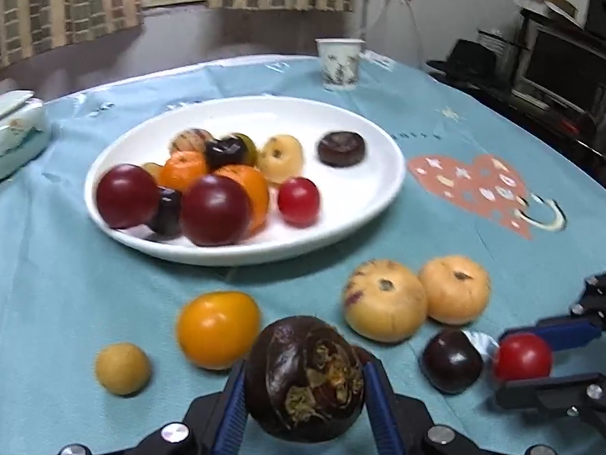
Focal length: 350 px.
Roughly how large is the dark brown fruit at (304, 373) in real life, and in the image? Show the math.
Actual span ≈ 4.1 cm
Endpoints: (304, 316), (304, 442)
Span in pixels = 442 - 316 = 126 px
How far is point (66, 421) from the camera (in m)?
0.131
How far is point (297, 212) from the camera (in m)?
0.223
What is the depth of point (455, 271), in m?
0.189
